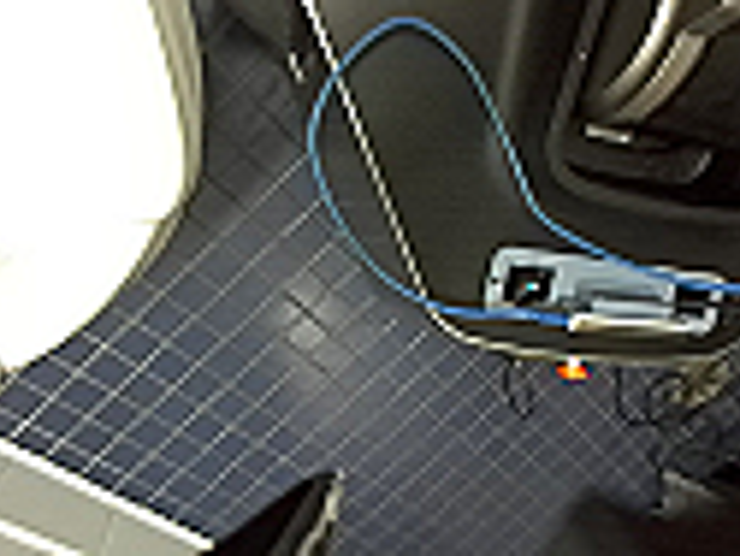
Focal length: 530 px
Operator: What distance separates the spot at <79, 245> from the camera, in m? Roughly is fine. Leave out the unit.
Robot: 0.25
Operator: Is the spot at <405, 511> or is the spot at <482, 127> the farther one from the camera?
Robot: spot at <405, 511>
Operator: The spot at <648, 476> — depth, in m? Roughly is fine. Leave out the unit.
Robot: 1.01
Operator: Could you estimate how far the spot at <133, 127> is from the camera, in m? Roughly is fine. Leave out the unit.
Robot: 0.22
